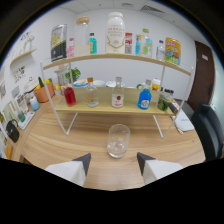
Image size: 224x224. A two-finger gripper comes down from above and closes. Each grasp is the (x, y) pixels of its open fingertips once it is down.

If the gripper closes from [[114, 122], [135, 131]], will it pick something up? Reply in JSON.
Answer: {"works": false, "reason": "misses"}

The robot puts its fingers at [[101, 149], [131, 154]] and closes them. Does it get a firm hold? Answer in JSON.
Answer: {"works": false, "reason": "misses"}

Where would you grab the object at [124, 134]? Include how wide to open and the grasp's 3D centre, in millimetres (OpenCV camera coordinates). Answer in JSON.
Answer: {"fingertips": [[105, 136], [132, 139]], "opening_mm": 83, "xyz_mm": [21, 78, 255]}

